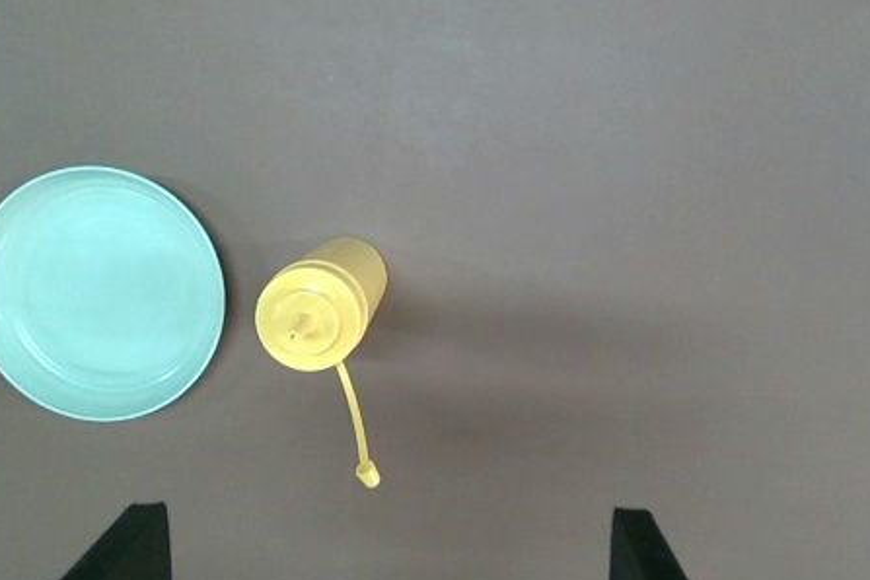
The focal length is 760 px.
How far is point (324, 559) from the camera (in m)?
0.622
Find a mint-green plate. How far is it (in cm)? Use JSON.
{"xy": [98, 289], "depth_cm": 59.1}
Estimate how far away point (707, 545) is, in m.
0.617
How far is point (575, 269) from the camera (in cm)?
59.3
